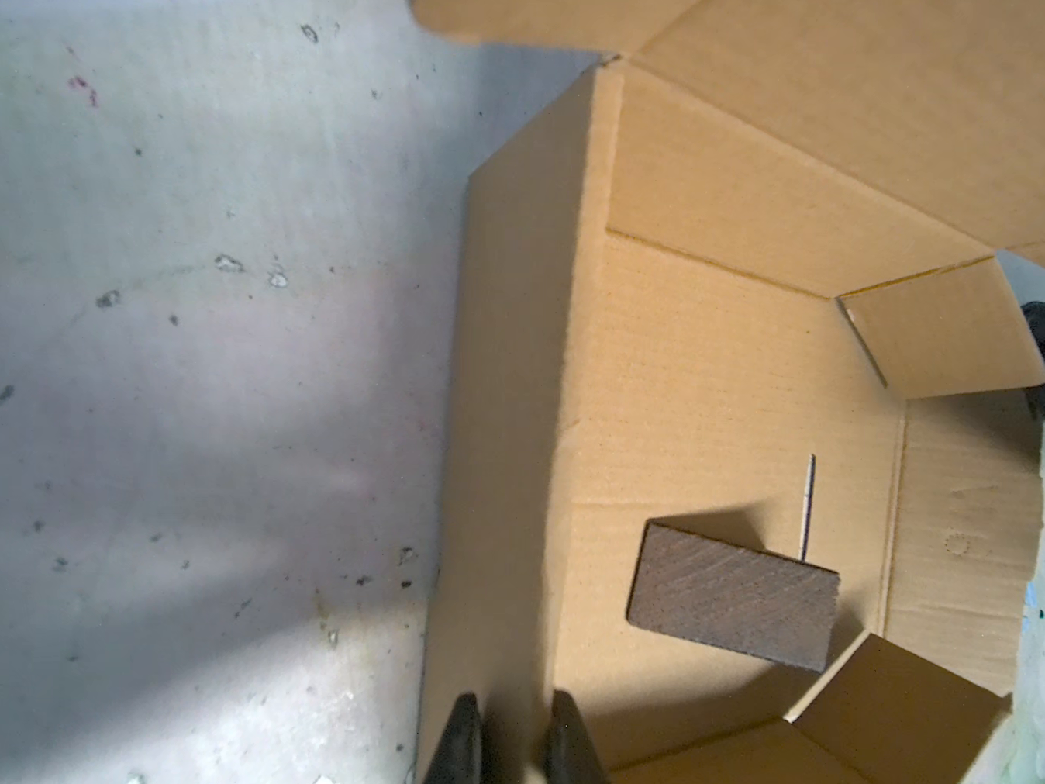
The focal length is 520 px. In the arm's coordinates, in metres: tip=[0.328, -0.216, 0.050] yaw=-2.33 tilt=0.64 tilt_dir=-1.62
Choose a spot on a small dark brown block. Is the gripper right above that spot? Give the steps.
Small dark brown block: at (732, 606)
Going straight down, the gripper lands at: (437, 641)
Gap right in the image ≈ 0.090 m
Gap up in the image ≈ -0.008 m (measured parallel to the ground, though from here the point appears above the landing spot)
Image right, in the arm's axes = (cos(yaw), sin(yaw)) = (cos(-2.33), sin(-2.33)) = (-0.688, -0.725)
Image up, in the arm's axes = (-sin(yaw), cos(yaw)) = (0.725, -0.688)
Move = gap right × image right + gap up × image up = 0.090 × (-0.688, -0.725) + (-0.008) × (0.725, -0.688) = (-0.068, -0.060) m
Goal = tip + move = (0.328, -0.216) + (-0.068, -0.060) = (0.260, -0.276) m
Distance to move = √((-0.068)² + (-0.060)²) = 0.091 m
Lined up (within 0.02 m)? 0.091 ≥ 0.02, so no
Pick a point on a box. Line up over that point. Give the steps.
Box: at (713, 388)
Going straight down, the gripper lands at: (437, 641)
Gap right in the image ≈ 0.093 m
Gap up in the image ≈ 0.052 m
Image right, in the arm's axes = (cos(yaw), sin(yaw)) = (cos(-2.33), sin(-2.33)) = (-0.688, -0.725)
Image up, in the arm's axes = (-sin(yaw), cos(yaw)) = (0.725, -0.688)
Move = gap right × image right + gap up × image up = 0.093 × (-0.688, -0.725) + 0.052 × (0.725, -0.688) = (-0.026, -0.103) m
Goal = tip + move = (0.328, -0.216) + (-0.026, -0.103) = (0.302, -0.319) m
Distance to move = √((-0.026)² + (-0.103)²) = 0.106 m
Lined up already (within 0.02 m)? 0.106 ≥ 0.02, so no
